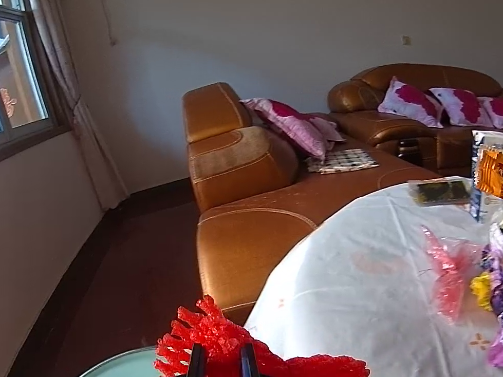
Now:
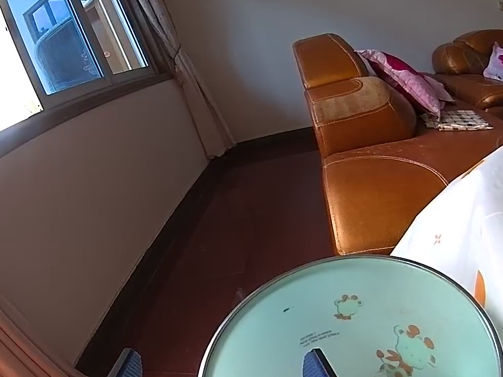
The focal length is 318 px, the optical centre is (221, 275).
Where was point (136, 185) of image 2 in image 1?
[31, 243]
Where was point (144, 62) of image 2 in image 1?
[44, 114]
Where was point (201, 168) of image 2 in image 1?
[96, 221]
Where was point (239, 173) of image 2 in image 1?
[133, 224]
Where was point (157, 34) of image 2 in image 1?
[59, 84]
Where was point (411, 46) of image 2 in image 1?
[307, 88]
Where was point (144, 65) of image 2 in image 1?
[44, 117]
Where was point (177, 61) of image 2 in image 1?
[76, 113]
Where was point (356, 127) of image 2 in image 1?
[233, 181]
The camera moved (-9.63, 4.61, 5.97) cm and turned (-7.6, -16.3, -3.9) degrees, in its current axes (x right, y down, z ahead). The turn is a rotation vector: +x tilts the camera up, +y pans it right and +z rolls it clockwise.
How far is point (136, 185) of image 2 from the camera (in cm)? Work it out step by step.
Match in image 1: (31, 243)
Lens distortion: too large to triangulate
Estimated depth ~ 155.0 cm
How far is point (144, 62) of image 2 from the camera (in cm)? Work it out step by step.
Match in image 1: (44, 114)
Lens distortion: too large to triangulate
Estimated depth ~ 186.0 cm
